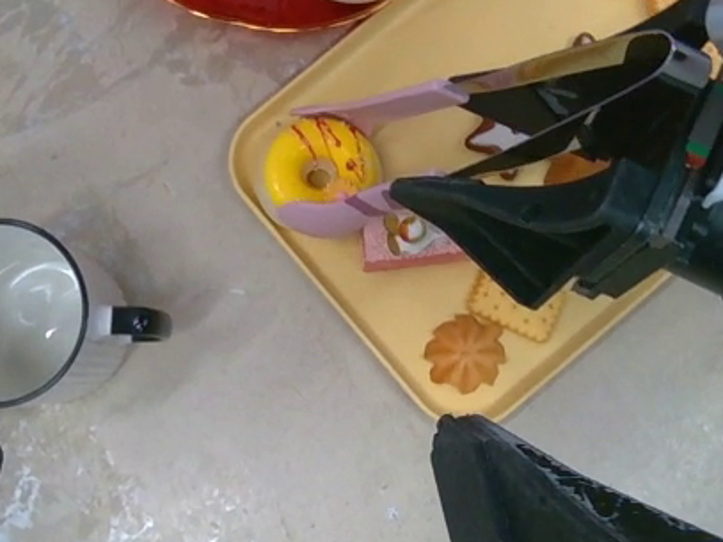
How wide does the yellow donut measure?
2.4 in wide.

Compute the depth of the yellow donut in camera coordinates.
It's 16.2 in away.

